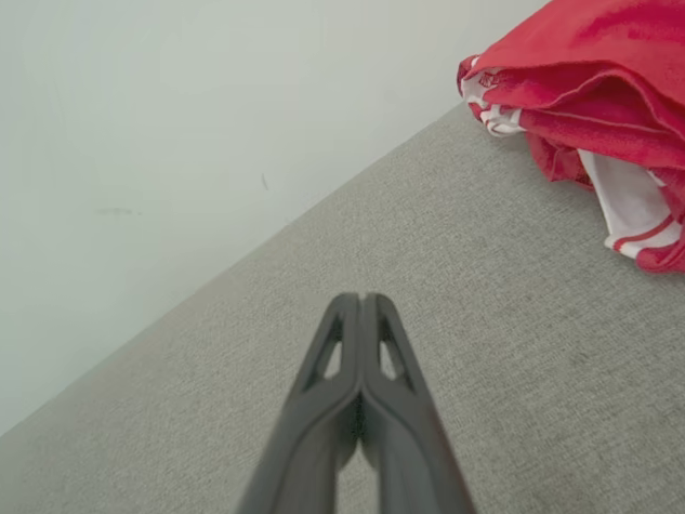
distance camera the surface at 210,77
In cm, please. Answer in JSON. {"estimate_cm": 55.8}
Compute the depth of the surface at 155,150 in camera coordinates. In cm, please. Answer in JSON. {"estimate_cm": 59.3}
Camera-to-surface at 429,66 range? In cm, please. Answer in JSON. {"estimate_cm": 57.2}
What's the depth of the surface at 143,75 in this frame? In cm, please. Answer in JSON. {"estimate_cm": 55.2}
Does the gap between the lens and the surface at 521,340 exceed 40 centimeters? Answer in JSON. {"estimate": false}
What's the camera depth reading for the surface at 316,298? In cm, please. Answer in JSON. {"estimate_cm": 32.0}
